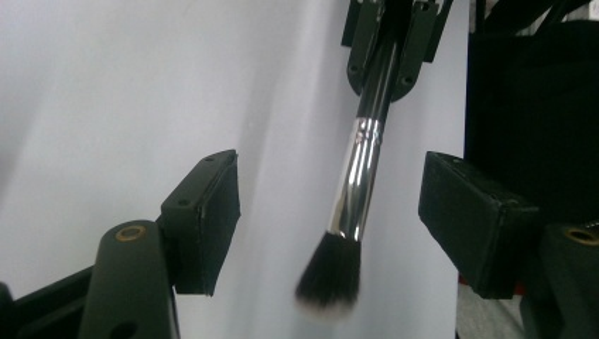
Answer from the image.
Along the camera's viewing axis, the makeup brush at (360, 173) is 11.3 cm out.
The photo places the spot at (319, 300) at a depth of 10.8 cm.
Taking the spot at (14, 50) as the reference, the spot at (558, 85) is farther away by 3.9 cm.
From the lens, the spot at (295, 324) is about 17.5 cm away.
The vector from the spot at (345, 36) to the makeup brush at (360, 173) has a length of 6.1 cm.
